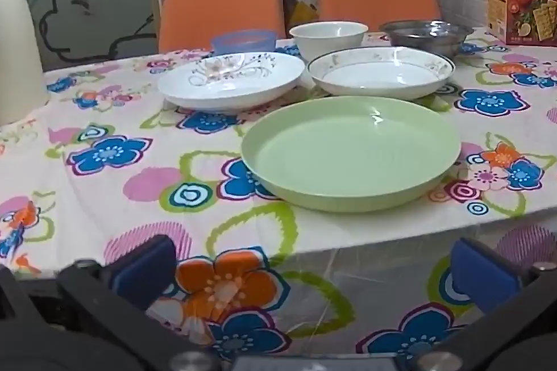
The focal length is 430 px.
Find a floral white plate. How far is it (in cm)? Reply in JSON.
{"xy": [404, 73], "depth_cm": 54.1}
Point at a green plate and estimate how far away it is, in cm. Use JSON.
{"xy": [337, 155], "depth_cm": 36.2}
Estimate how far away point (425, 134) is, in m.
0.379
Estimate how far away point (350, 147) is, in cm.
37.3
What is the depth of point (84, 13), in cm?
154.2
